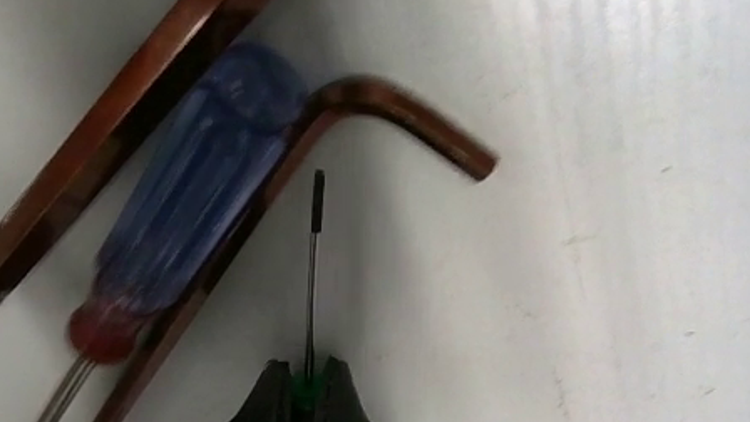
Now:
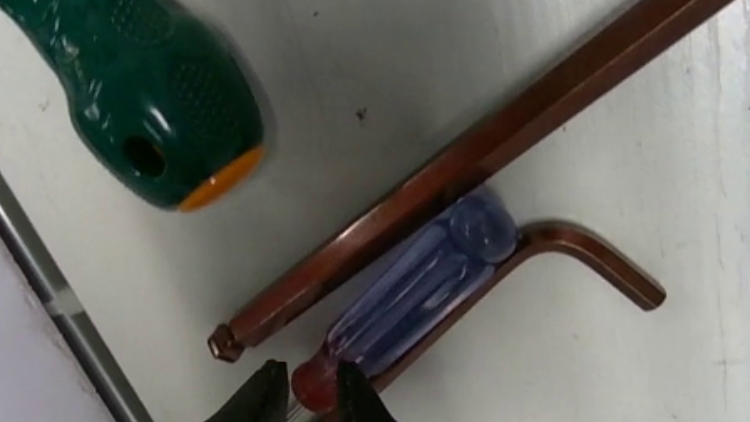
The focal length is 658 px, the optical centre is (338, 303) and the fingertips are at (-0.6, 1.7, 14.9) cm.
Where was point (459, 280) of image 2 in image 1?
[241, 162]
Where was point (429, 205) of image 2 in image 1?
[185, 65]
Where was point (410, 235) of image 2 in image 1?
[172, 109]
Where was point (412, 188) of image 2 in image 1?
[159, 44]
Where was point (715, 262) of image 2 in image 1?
[550, 112]
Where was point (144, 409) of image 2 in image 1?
out of view
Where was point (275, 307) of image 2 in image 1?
[18, 237]
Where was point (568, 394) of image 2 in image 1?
[405, 301]
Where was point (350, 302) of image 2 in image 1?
[114, 216]
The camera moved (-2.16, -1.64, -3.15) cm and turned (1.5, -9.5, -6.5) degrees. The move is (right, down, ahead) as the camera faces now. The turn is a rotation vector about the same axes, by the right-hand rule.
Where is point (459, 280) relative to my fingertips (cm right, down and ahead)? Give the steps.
In image 1: (241, 162)
Lens distortion: small
Without the rotation = (241, 162) rotated by (-1.5, 9.5, 6.5) degrees = (366, 177)
Disparity in y = 177 − 280 = -103 px
Pixels from centre = 177 − 303 = -126 px
Depth = (focal length × move down − pixels from centre × move ahead) / disparity = (658 × (-1.64) − (-126) × (-3.15)) / (-103) = (-1079.12 − 396.9) / (-103) = -1476.02 / (-103) = 14.3 cm
Right of the camera = (x − centre x) × depth / focal length = (459 − 338) × 14.3 / 658 = 2.6 cm
Down from the camera = (y − centre y) × depth / focal length = (280 − 303) × 14.3 / 658 = -0.5 cm
From the fingertips = (right, down, depth) − fingertips = (2.6, -0.5, 14.3) − (-0.6, 1.7, 14.9) = (3.2, -2.2, -0.6) cm
Between the fingers? maybe
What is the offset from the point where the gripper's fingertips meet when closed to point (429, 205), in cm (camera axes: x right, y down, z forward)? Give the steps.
In image 1: (185, 65)
Lens distortion: small
Without the rotation = (185, 65) rotated by (-1.5, 9.5, 6.5) degrees = (323, 80)
Disparity in y = 80 − 205 = -125 px
Pixels from centre = 80 − 303 = -223 px
Depth = (focal length × move down − pixels from centre × move ahead) / disparity = (658 × (-1.64) − (-223) × (-3.15)) / (-125) = (-1079.12 − 702.45) / (-125) = -1781.57 / (-125) = 14.3 cm
Right of the camera = (x − centre x) × depth / focal length = (429 − 338) × 14.3 / 658 = 2.0 cm
Down from the camera = (y − centre y) × depth / focal length = (205 − 303) × 14.3 / 658 = -2.1 cm
From the fingertips = (right, down, depth) − fingertips = (2.0, -2.1, 14.3) − (-0.6, 1.7, 14.9) = (2.6, -3.8, -0.6) cm
Between the fingers? no
